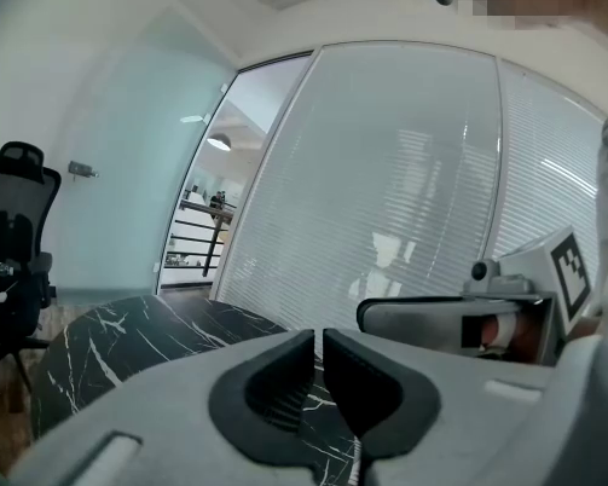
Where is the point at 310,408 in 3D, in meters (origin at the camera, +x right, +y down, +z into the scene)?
(0.007, 0.433, 0.381)

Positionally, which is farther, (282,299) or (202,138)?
(202,138)

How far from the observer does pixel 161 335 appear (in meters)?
0.430

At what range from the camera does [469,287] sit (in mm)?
127

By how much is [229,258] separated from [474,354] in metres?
1.057

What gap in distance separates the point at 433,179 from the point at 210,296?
1.268 meters

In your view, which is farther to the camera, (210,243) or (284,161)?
(210,243)

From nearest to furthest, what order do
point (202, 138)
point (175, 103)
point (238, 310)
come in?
point (238, 310) → point (175, 103) → point (202, 138)

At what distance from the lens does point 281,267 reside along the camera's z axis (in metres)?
0.831

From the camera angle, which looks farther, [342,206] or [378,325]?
[342,206]

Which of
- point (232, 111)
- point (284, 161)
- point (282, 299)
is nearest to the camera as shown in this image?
point (282, 299)

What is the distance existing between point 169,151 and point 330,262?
1558 mm

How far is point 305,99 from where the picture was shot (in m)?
0.912

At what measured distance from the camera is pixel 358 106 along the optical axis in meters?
0.759

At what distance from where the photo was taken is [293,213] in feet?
2.748

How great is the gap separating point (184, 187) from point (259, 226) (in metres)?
1.096

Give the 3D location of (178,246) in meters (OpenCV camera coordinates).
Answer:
(-1.415, 0.032, 1.863)

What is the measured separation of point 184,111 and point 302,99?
1.042 meters

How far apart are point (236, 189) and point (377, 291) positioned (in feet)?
7.383

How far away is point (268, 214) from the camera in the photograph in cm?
89.9

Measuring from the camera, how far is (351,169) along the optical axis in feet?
2.423

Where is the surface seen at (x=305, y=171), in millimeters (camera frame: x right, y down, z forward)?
(3, -345, 840)

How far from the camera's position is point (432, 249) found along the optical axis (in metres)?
0.564
